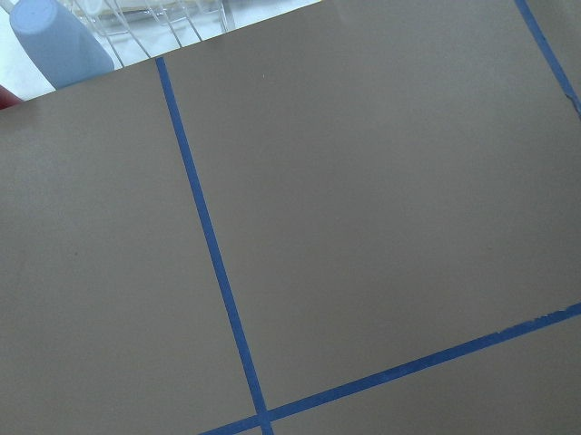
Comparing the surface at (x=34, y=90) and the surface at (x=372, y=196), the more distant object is the surface at (x=34, y=90).
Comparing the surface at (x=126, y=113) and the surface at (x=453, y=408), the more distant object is the surface at (x=126, y=113).
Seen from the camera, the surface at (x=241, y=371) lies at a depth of 406 mm.
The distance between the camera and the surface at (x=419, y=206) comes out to 426 mm.
